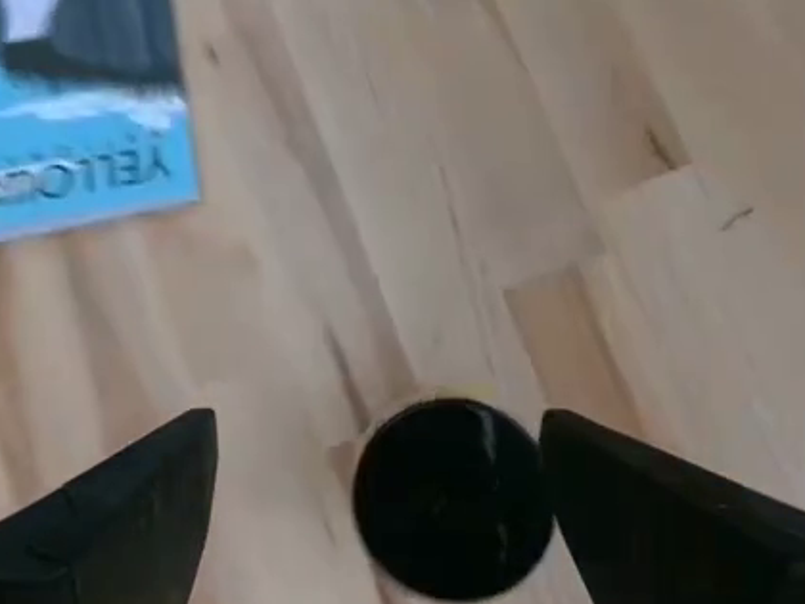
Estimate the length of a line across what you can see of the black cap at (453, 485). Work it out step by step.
Actual size ≈ 4.3 cm
Opposite edges: (453, 397), (453, 601)
Size in the image = 601 - 397 = 204 px
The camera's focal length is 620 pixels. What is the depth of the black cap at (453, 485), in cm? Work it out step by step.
Distance from the camera = focal length × actual size / size in the image = 620 × 4.3 / 204 = 13.1 cm
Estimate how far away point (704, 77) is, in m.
0.243
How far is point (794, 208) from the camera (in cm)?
23.5
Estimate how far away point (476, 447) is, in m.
0.134
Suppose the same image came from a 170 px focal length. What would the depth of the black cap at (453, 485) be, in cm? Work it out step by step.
Distance from the camera = focal length × actual size / size in the image = 170 × 4.3 / 204 = 3.6 cm
